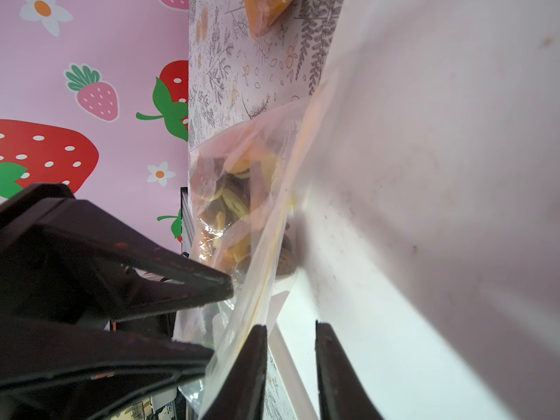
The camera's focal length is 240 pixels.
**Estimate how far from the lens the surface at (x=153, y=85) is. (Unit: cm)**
49.9 centimetres or so.

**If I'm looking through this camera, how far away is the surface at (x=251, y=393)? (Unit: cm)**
Looks like 6.5 centimetres.

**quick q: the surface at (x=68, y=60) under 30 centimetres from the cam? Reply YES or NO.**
NO

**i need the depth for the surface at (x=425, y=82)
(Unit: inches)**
Roughly 3.3 inches from the viewpoint.

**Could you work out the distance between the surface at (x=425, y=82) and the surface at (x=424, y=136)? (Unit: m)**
Around 0.018 metres.

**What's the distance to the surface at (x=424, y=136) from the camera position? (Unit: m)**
Looks like 0.087 metres.

